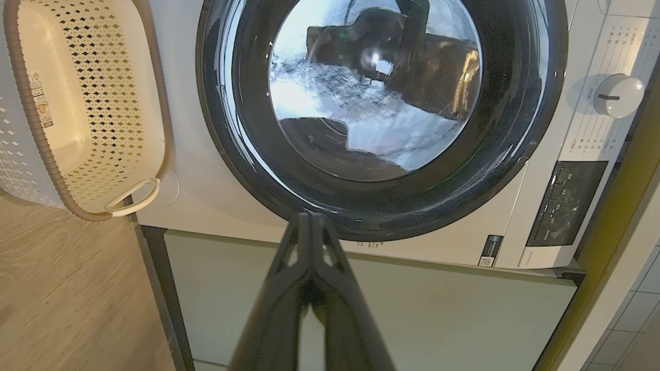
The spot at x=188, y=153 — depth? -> 578 millimeters, roughly.
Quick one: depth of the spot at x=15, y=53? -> I'd estimate 293 millimeters.
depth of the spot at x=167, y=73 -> Estimated at 522 millimeters.
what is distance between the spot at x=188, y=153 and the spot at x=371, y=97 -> About 328 millimeters, straight-line.
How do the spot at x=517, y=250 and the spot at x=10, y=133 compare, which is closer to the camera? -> The nearer one is the spot at x=10, y=133.
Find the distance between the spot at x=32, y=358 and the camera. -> 482 millimeters or so.
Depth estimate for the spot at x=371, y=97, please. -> Somewhere near 498 millimeters.
